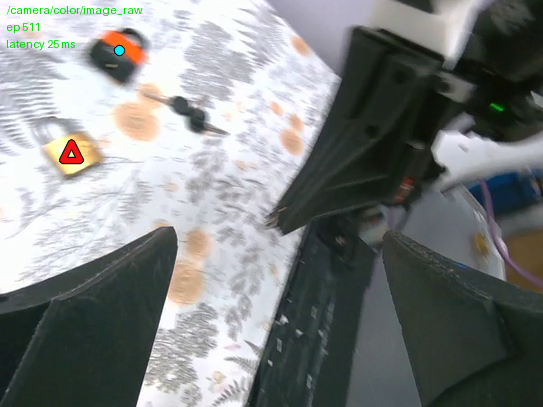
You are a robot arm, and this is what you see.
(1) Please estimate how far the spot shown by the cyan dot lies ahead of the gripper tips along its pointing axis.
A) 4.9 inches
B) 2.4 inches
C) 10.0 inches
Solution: C
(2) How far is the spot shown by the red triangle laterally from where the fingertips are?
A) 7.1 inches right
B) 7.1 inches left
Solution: B
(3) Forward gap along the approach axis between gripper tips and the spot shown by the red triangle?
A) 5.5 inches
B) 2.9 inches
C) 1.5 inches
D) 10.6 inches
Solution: A
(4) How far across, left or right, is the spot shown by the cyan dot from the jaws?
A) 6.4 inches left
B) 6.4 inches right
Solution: A
